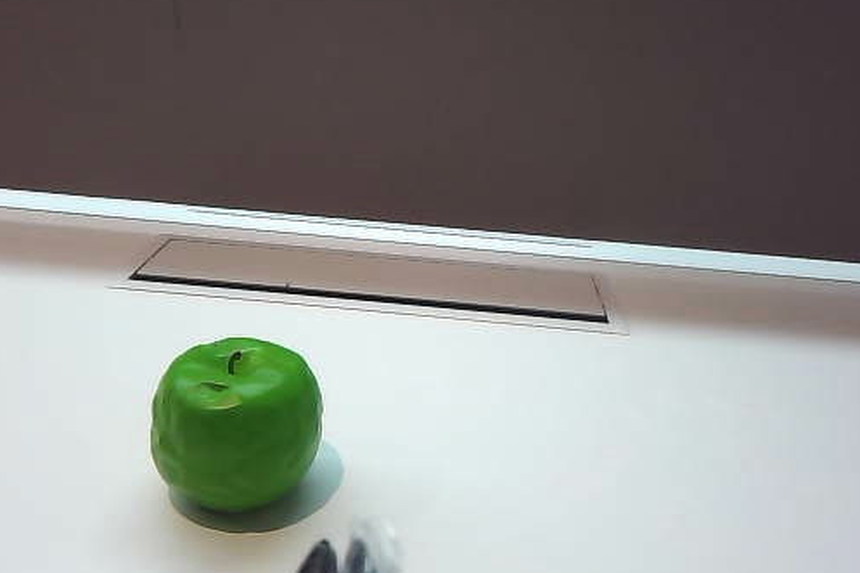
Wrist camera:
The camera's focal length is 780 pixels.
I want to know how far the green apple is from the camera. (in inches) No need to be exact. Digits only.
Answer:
13
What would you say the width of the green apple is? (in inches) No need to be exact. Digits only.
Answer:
3
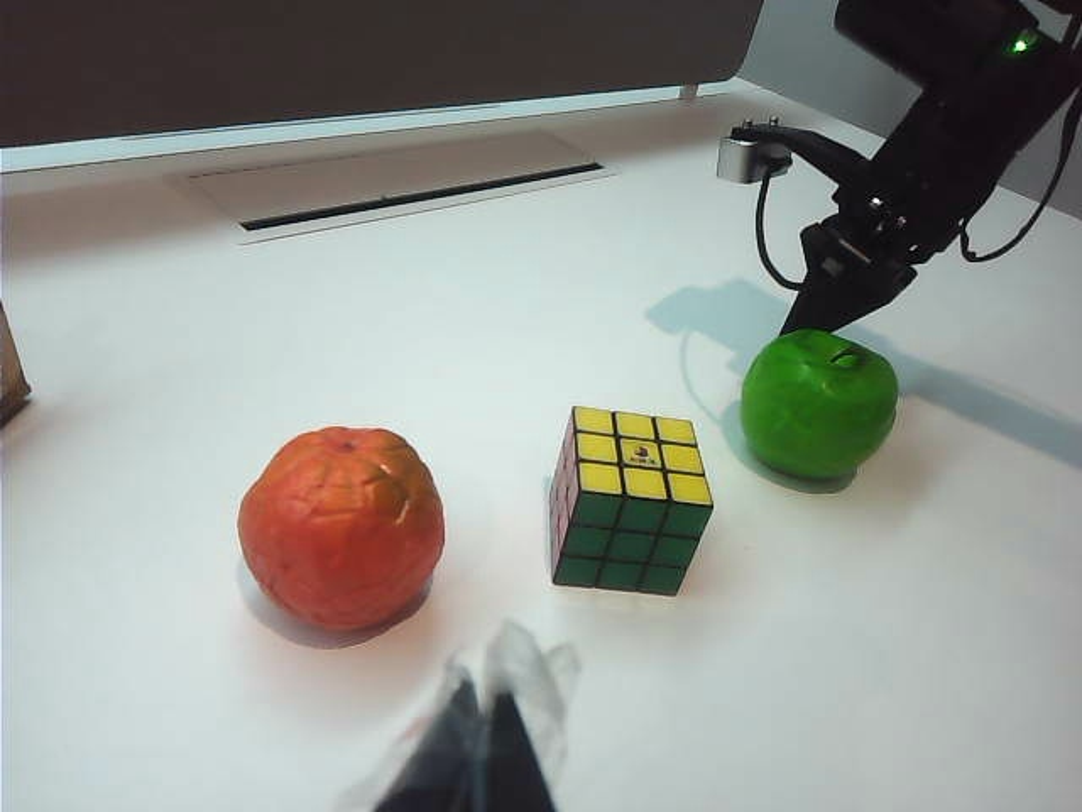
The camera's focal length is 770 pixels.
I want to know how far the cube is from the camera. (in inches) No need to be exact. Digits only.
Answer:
12
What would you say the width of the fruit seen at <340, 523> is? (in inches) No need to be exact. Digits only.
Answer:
3
